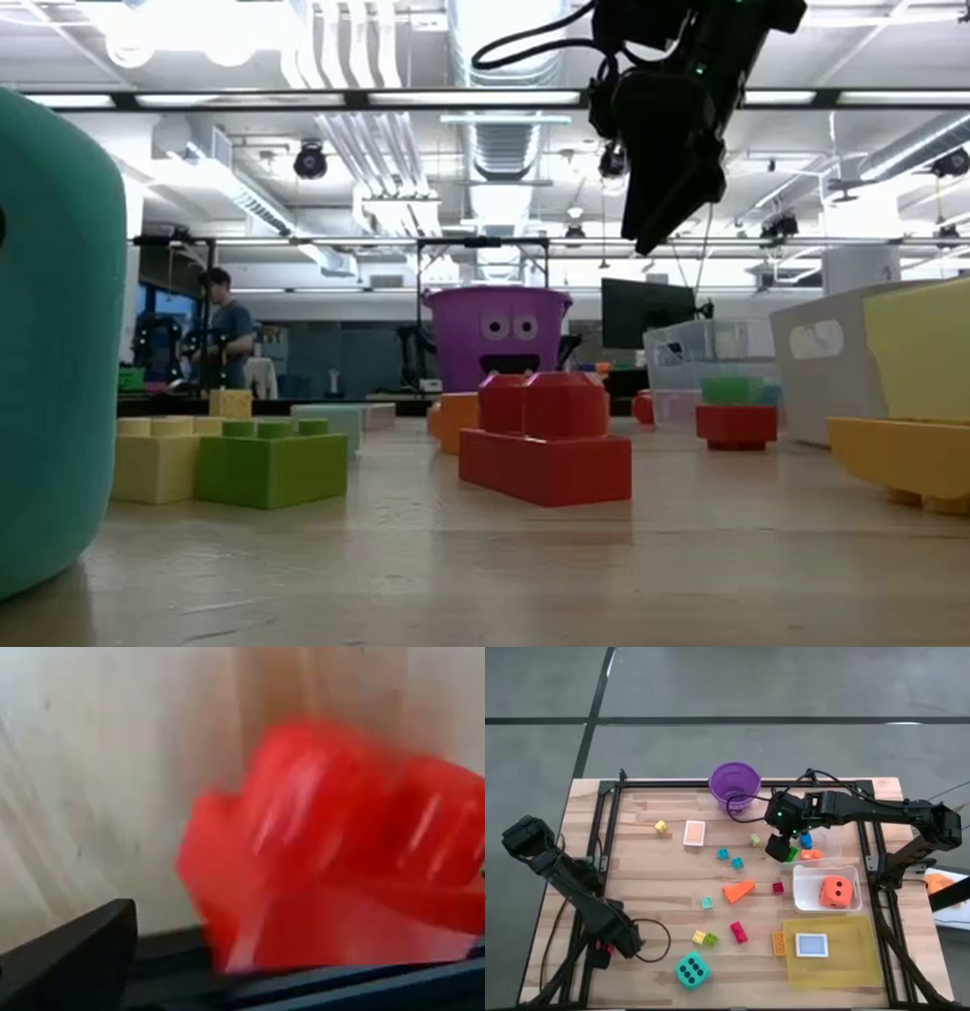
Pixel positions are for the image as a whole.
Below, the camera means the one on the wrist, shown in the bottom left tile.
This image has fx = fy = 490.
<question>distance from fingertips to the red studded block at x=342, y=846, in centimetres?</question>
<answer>Close to 2.9 centimetres.</answer>
